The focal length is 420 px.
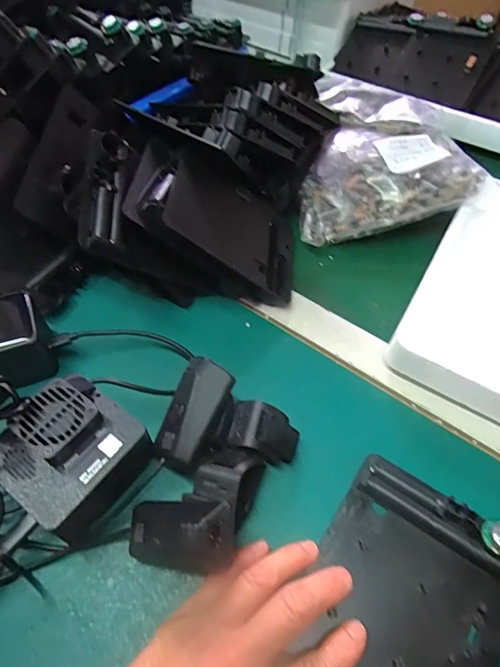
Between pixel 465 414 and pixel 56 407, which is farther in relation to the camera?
pixel 465 414

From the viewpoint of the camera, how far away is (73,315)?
369mm

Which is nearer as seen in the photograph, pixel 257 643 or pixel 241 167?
pixel 257 643

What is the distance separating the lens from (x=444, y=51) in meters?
0.580

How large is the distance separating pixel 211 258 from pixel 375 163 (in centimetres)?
22.6

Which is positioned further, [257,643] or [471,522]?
[471,522]

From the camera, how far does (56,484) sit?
0.785 feet

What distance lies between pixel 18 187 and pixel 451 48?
59.2 cm

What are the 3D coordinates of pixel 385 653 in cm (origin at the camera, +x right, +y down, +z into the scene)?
(7.5, 17.7, 23.0)

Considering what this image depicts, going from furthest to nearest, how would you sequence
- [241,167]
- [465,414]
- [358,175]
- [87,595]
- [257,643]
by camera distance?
[358,175] > [241,167] > [465,414] > [87,595] > [257,643]

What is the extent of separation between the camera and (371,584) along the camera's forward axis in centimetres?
25.0

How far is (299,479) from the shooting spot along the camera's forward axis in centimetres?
29.9

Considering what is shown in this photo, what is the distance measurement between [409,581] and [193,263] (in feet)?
0.887

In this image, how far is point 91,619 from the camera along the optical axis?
0.237 metres

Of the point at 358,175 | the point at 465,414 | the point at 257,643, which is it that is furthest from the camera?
the point at 358,175

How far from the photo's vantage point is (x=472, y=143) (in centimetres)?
53.5

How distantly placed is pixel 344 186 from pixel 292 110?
9.4cm

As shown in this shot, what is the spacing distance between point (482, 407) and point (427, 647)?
161 millimetres

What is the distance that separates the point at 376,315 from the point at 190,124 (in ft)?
0.826

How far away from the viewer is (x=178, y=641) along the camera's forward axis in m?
0.209

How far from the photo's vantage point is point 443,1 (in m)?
1.543

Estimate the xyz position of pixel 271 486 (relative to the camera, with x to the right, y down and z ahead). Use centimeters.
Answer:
(1.5, 10.6, 28.7)

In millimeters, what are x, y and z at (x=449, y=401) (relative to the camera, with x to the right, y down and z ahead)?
(153, 52, 319)
